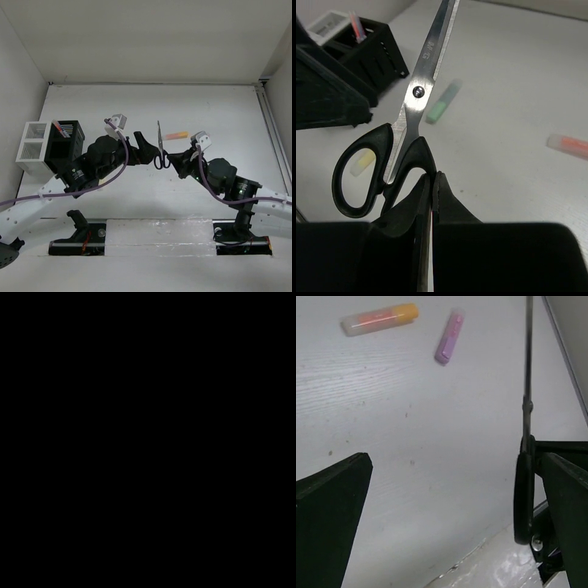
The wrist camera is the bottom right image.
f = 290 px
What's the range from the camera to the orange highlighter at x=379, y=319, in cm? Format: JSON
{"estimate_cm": 40.5}
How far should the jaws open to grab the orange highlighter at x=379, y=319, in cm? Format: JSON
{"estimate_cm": 2.8}
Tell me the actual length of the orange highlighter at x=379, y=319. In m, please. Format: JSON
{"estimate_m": 0.119}
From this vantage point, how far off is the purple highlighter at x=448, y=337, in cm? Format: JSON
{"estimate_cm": 47.5}
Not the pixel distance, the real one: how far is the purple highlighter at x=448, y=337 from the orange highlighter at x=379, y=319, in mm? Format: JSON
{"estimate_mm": 118}
